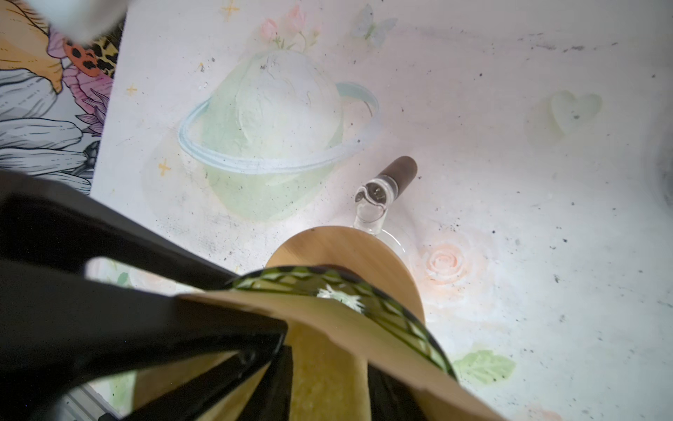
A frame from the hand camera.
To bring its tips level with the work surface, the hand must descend 15.9cm.
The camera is 24.9cm above the work surface.
